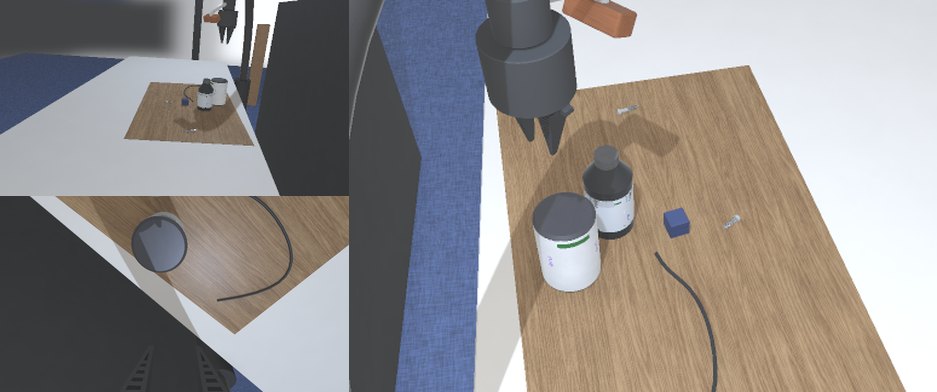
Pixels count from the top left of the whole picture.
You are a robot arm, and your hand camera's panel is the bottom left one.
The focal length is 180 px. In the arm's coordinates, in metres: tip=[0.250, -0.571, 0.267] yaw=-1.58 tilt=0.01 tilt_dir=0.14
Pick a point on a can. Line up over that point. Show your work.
Can: pixel (160, 242)
Going straight down, the gripper lands at: (176, 251)
Error right in the picture ≈ -0.020 m
Error up in the picture ≈ 0.039 m
Picture right, in the arm's axes = (cos(yaw), sin(yaw)) = (cos(-1.58), sin(-1.58)) = (-0.009, -1.000)
Picture up, in the arm's axes = (-sin(yaw), cos(yaw)) = (1.000, -0.009)
Move = error right · picture right + error up · picture up = -0.020 · (-0.009, -1.000) + 0.039 · (1.000, -0.009) = (0.039, 0.020) m
Goal = tip + move = (0.250, -0.571) + (0.039, 0.020) = (0.289, -0.551) m
Distance to move = √(0.039² + 0.020²) = 0.044 m
Already lined up (within 0.02 m)? 0.044 ≥ 0.02, so no
